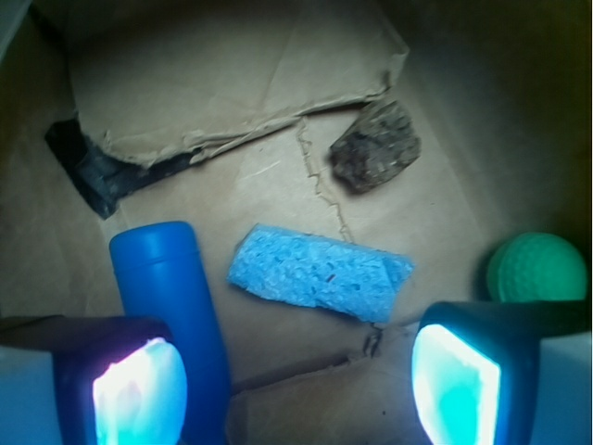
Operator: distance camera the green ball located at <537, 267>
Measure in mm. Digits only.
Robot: 112
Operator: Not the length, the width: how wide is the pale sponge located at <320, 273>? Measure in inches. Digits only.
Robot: 1.1
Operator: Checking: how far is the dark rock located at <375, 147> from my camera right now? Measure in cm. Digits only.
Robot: 12.2
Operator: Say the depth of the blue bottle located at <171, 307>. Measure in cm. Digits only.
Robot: 11.1
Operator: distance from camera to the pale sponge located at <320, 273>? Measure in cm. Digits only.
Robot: 11.9
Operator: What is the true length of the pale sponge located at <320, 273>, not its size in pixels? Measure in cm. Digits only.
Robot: 6.6
